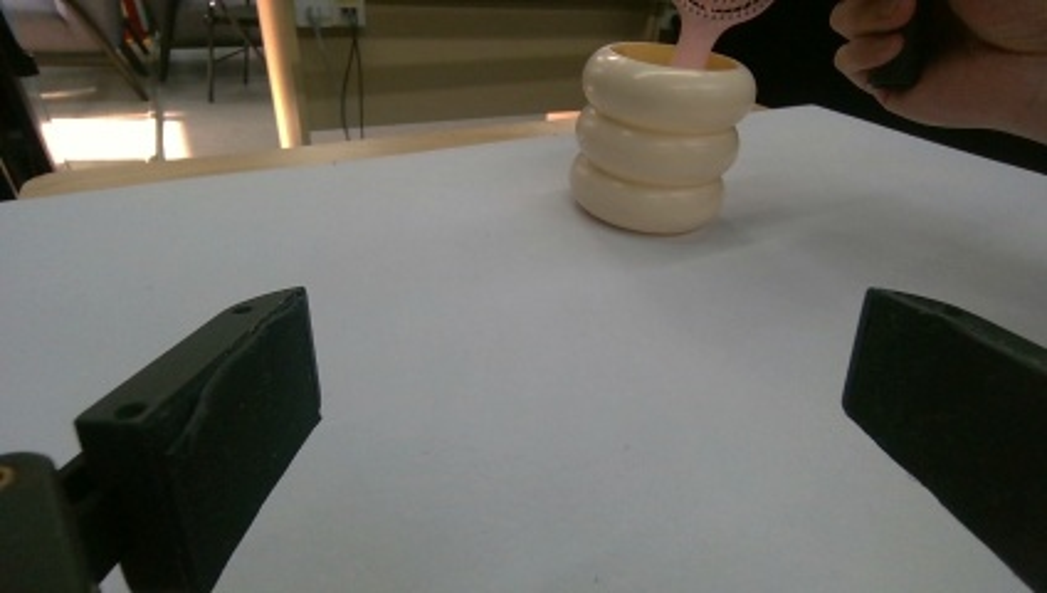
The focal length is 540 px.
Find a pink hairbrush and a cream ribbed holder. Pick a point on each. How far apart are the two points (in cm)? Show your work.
Pink hairbrush: pixel (700, 38), depth ~ 31.4 cm
Cream ribbed holder: pixel (655, 132), depth ~ 30.5 cm
Gap in the image plane ~ 6.5 cm
Depth gap = 31.4 - 30.5 = 0.9 cm
Straight-line distance = sqrt(gap in the image plane**2 + depth gap**2) = sqrt(6.5**2 + 0.9**2) = 6.6 cm
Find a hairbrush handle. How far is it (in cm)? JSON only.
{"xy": [895, 75], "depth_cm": 29.5}
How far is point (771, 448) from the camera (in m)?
0.204
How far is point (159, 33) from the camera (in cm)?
292.3
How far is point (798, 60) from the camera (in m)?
1.024
